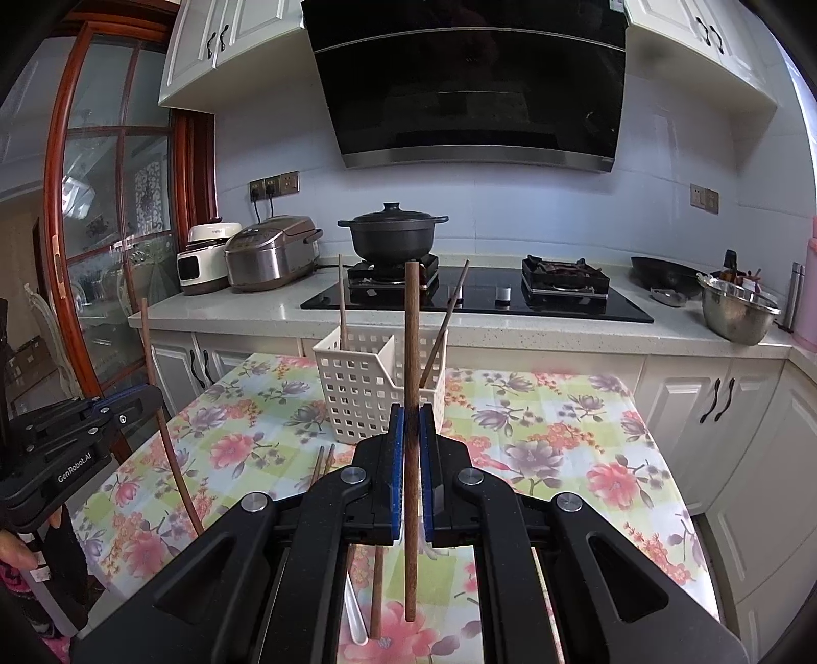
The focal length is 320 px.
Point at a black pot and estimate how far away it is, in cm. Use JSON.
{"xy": [392, 236], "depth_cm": 73.6}
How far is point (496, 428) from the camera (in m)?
0.430
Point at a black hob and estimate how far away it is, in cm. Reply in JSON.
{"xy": [480, 286], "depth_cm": 77.7}
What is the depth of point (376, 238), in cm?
74.7
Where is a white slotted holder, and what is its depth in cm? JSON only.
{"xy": [361, 379], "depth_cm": 35.8}
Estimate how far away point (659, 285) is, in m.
0.723
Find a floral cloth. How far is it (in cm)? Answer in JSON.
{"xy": [551, 434], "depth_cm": 40.7}
